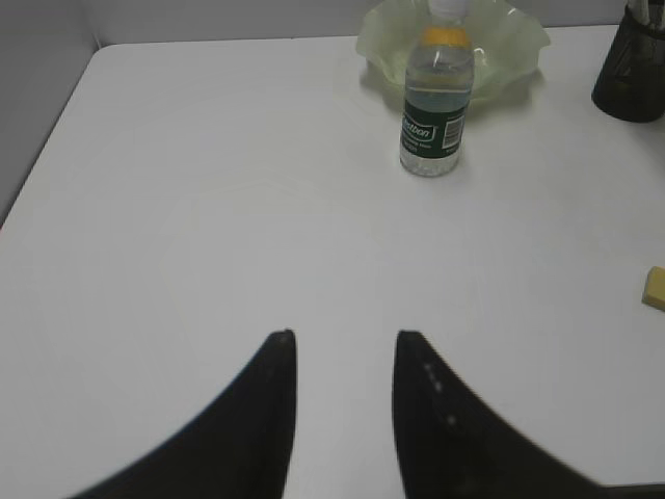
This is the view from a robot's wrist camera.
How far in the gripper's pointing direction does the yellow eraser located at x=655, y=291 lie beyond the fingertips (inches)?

~10.0 in

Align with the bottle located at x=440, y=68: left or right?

Right

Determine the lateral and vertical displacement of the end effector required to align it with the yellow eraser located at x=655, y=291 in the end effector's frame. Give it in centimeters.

Right by 24.4 cm and down by 11.3 cm

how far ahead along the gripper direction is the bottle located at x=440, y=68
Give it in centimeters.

~34.1 cm

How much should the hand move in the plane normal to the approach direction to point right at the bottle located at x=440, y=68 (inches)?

Right by 3.3 in and up by 1.8 in

